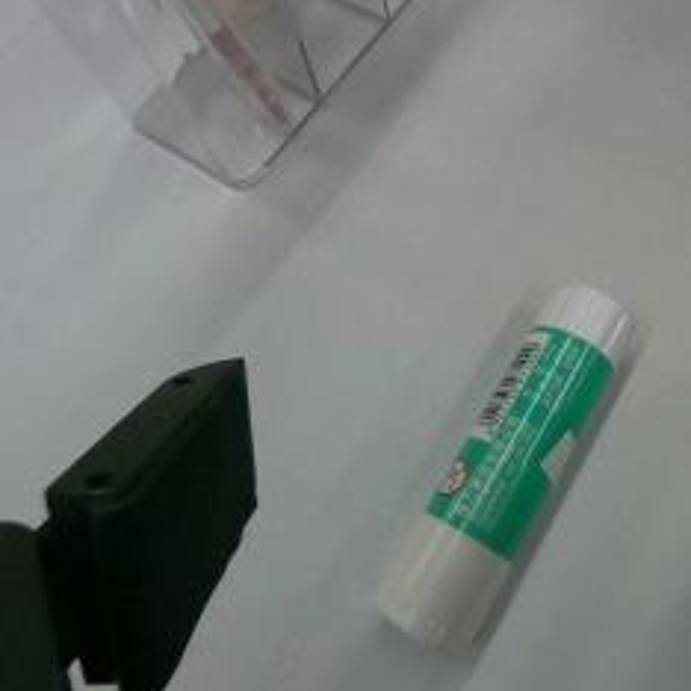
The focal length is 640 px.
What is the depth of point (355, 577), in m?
0.171
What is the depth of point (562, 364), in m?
0.160
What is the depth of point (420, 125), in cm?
22.0
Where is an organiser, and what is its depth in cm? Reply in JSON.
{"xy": [222, 66], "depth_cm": 18.1}
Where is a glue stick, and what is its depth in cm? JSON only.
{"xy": [453, 565], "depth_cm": 14.6}
